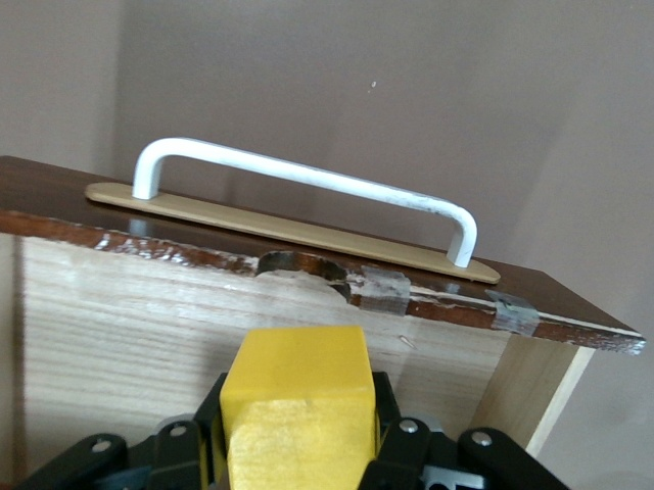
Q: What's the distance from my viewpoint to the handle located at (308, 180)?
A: approximately 17.9cm
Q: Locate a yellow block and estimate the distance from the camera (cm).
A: (297, 408), 12.4cm
